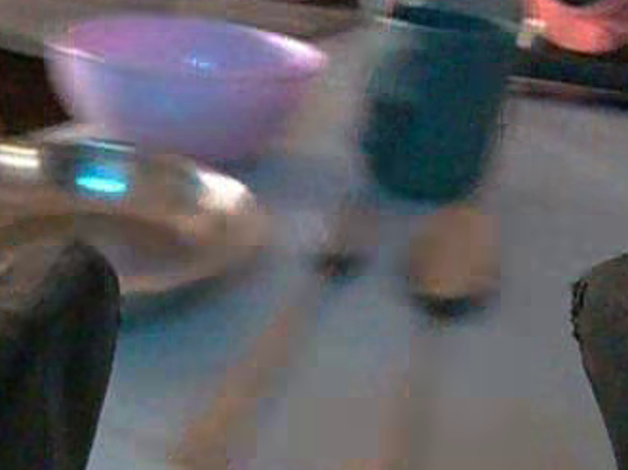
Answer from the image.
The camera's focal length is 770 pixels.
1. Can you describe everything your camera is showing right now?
The view is blurry and shows a pale surface with a pinkish-purple bowl and a shiny metallic dish on the left. A dark teal object stands toward the back, with a small tan shape in front of it, and something reddish is in the top right corner. Dark gripper fingers show at the left and right edges.
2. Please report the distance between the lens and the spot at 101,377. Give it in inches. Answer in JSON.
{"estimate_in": 3.7}
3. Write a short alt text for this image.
Blurry gripper view of a purple bowl, a shiny metal dish and a dark teal object on a pale surface.
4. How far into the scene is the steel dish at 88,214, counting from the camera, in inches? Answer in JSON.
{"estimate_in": 13.0}
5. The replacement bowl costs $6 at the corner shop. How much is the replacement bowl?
$6
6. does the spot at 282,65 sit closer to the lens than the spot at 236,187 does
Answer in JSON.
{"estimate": false}
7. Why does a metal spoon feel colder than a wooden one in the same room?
Metal conducts heat away from your hand faster than wood does, so it feels colder.
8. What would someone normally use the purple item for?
It's a bowl, normally used for holding or mixing food.
